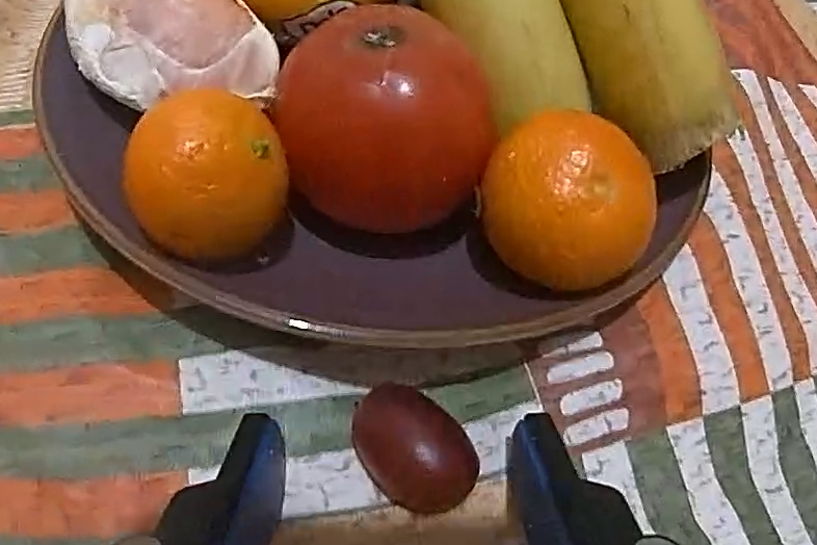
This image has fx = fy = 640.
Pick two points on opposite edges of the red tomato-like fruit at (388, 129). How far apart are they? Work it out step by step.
Actual size ≈ 4.8 cm
Endpoints: (352, 9), (419, 229)
Size in the image = √((419 - 352)² + (229 - 9)²) = 230 px
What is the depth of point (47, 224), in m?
0.14
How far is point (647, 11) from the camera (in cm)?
13.3
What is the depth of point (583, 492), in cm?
9.1
